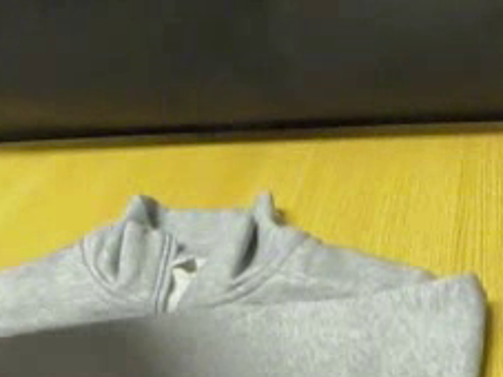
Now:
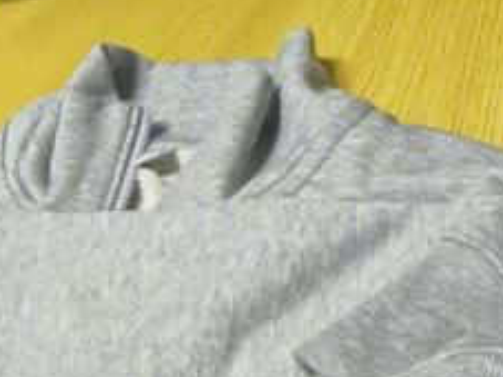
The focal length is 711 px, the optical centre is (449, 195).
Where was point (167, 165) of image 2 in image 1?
[190, 267]
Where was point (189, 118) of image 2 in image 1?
[199, 241]
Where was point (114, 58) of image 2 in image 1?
[146, 203]
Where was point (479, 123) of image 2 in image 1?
[367, 243]
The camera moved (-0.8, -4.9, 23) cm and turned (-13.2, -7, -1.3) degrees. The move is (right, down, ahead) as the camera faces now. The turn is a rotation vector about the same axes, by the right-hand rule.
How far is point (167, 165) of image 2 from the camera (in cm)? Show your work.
Match in image 1: (190, 267)
Lens distortion: too large to triangulate
Depth by eye ≈ 27.0 cm
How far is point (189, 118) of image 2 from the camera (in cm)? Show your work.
Match in image 1: (199, 241)
Lens distortion: too large to triangulate
Depth by eye ≈ 28.9 cm
